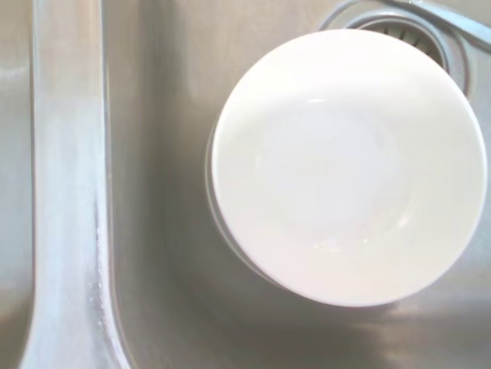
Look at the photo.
Please work out how wide the bowl is. Give it in centimetres. No need to be exact. Spell it out.
=> fifteen centimetres
Of the two, the divider and the bowl, which is closest to the camera?
=> the divider
